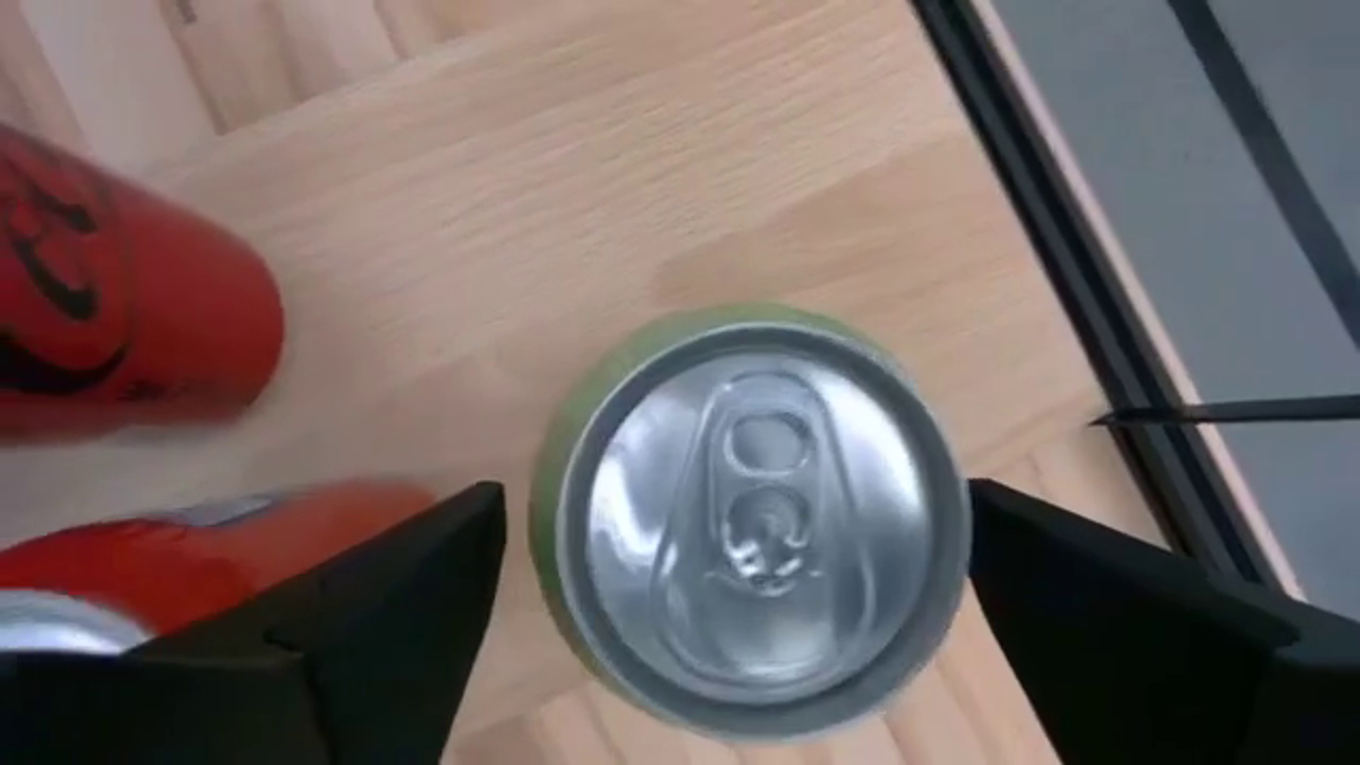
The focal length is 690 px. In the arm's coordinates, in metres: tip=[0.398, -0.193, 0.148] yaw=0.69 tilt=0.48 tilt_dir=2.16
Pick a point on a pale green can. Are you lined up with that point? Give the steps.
Pale green can: pixel (744, 521)
Spot straight below the gripper: (741, 505)
Offset right in the image ≈ -0.002 m
Offset up in the image ≈ -0.001 m
Image right, in the arm's axes = (cos(yaw), sin(yaw)) = (cos(0.69), sin(0.69)) = (0.771, 0.637)
Image up, in the arm's axes = (-sin(yaw), cos(yaw)) = (-0.637, 0.771)
Move = offset right * image right + offset up * image up = -0.002 * (0.771, 0.637) + (-0.001) * (-0.637, 0.771) = (-0.001, -0.002) m
Goal = tip + move = (0.398, -0.193) + (-0.001, -0.002) = (0.397, -0.195) m
Length of the move = sqrt((-0.001)^2 + (-0.002)^2) = 0.002 m
Lined up (within 0.02 m)? 0.002 < 0.02, so yes
